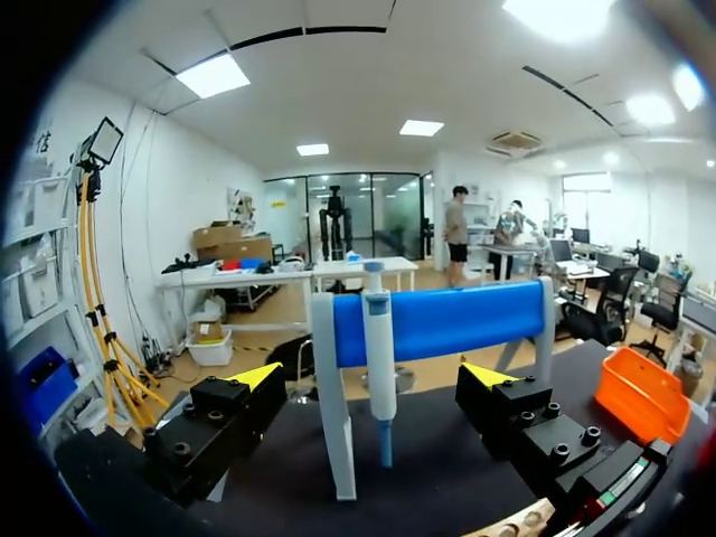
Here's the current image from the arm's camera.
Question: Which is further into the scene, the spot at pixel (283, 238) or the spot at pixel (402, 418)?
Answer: the spot at pixel (283, 238)

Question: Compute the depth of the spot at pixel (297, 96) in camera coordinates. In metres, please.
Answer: Depth: 2.05 m.

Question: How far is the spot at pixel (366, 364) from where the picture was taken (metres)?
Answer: Somewhere near 0.22 m.

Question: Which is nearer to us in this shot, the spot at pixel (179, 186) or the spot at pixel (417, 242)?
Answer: That's the spot at pixel (179, 186).

